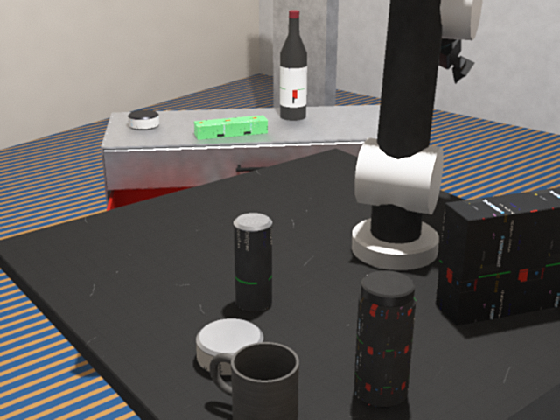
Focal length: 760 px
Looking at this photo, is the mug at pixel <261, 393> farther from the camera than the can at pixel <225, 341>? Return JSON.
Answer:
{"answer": false}
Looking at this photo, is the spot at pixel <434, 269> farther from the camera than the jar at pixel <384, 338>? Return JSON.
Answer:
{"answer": true}
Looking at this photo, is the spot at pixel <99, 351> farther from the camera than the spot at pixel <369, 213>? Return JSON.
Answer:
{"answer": false}
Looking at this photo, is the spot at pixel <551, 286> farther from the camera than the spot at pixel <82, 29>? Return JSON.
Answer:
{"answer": false}
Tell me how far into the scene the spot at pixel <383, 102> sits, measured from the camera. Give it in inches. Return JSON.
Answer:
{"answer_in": 45.3}
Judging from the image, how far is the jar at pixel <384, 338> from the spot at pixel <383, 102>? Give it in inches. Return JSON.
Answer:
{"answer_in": 17.1}
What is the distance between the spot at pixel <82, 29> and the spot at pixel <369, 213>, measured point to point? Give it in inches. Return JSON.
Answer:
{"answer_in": 113.4}
